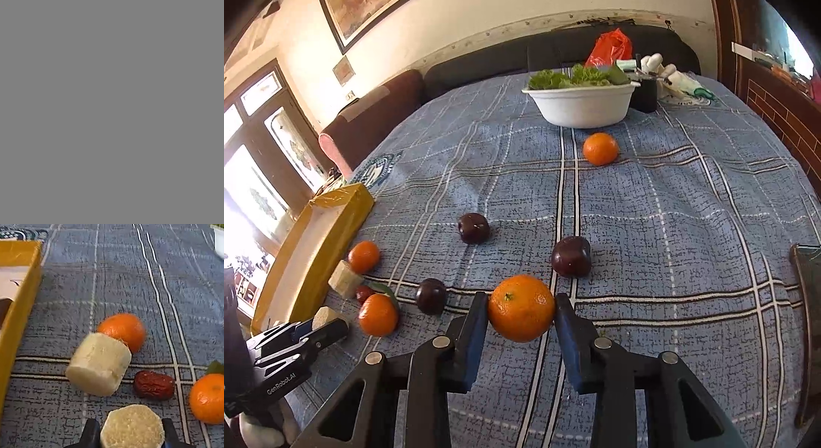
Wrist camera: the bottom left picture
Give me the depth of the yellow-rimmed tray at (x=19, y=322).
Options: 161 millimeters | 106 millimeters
161 millimeters
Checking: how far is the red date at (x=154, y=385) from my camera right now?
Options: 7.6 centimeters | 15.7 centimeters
15.7 centimeters
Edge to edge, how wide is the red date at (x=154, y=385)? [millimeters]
20 millimeters.
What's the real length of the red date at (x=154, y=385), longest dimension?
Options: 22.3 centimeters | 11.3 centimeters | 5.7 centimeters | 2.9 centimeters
2.9 centimeters
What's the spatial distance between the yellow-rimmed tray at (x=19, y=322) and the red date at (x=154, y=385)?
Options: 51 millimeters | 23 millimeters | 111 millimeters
111 millimeters
